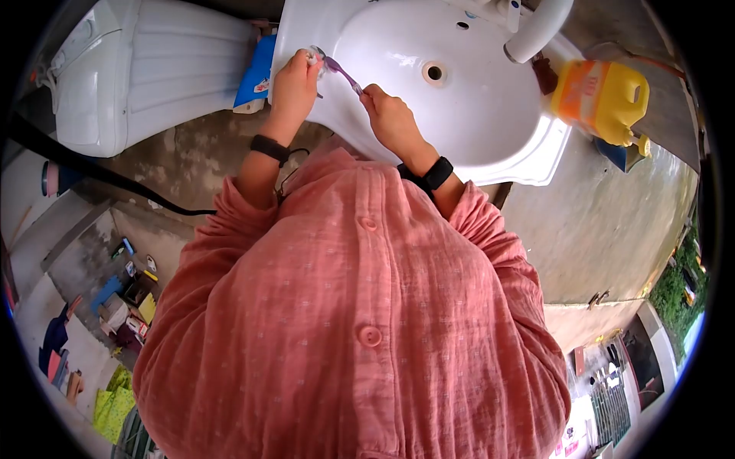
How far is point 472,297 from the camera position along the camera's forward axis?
6.34 inches

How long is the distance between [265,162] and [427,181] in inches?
8.75

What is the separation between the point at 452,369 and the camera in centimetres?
12.3

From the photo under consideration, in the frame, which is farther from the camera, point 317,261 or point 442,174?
point 442,174

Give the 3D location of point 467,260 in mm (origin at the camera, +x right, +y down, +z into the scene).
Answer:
(91, 38, 180)

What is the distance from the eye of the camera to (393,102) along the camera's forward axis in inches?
11.82

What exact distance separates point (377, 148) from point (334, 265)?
0.29m

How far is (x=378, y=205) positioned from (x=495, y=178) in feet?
1.09

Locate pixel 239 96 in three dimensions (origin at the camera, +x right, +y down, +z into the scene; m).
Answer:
(-0.429, -0.430, 0.695)

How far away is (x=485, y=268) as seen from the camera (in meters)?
0.18

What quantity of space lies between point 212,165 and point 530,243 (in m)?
2.11

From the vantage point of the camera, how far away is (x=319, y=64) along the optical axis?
0.940 ft

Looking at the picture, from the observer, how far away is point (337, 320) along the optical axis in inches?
5.78

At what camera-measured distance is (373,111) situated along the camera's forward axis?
1.035 ft

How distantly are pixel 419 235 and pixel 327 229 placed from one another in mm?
78

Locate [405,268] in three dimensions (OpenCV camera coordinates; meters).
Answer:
(0.036, 0.042, 0.175)

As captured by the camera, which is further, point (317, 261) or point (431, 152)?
point (431, 152)

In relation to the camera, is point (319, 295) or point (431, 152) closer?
point (319, 295)

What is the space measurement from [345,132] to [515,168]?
0.35m

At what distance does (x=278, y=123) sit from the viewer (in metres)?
0.29

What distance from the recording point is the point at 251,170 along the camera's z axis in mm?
299
